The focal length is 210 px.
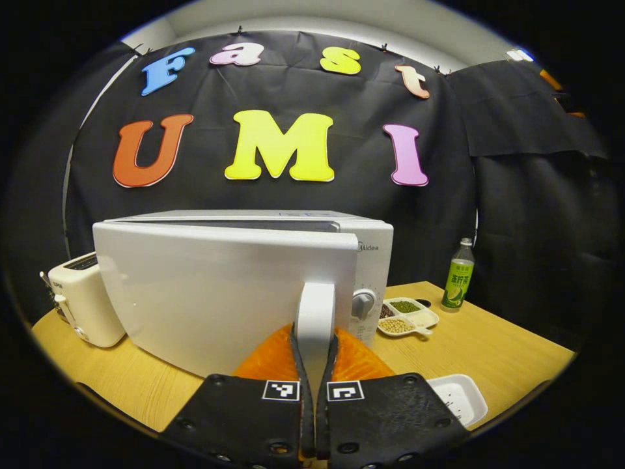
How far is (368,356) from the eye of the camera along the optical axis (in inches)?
3.54

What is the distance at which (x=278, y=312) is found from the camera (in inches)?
5.76

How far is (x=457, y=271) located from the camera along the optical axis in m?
0.396

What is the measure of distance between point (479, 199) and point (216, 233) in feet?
3.556

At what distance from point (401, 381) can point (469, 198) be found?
103.5 cm

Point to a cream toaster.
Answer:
(83,299)

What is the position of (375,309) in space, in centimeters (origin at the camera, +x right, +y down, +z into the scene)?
(8.6, 11.7, 25.9)

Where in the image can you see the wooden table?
[490, 345]

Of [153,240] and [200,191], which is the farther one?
[200,191]

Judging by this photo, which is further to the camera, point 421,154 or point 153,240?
point 421,154

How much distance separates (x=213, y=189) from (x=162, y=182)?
18.2 cm

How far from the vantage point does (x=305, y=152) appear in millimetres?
643

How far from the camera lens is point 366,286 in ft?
0.811

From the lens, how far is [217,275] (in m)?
0.142

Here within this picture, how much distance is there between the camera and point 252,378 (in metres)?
0.071

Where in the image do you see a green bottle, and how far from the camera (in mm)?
(458, 279), 393 mm

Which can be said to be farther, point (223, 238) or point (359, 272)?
point (359, 272)

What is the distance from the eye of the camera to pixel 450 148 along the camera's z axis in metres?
0.730

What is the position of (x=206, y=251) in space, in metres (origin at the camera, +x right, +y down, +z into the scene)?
(-0.079, 0.014, 0.139)

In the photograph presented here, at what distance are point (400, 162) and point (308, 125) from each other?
1.198 ft

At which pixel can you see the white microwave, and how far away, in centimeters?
(373, 260), 24.2 centimeters
